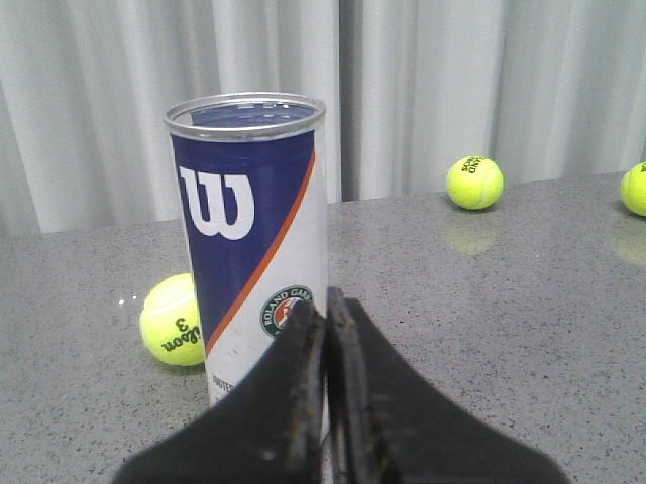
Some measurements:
What's the range from the camera to the surface at (306, 240)?
approx. 23.0 cm
What's the range from the camera to the surface at (263, 47)?
approx. 59.1 cm
What's the range from the camera to the surface at (15, 418)?
approx. 33.8 cm
What's the range from the camera to the surface at (627, 202)?
approx. 59.2 cm
What's the range from the camera to the surface at (146, 378)?
approx. 36.9 cm
What's the range from the camera to the surface at (575, 161)?
approx. 75.0 cm
Say the depth of the surface at (190, 242).
approx. 23.3 cm
Now find how far the surface at (306, 240) is from the surface at (627, 202).
approx. 51.7 cm
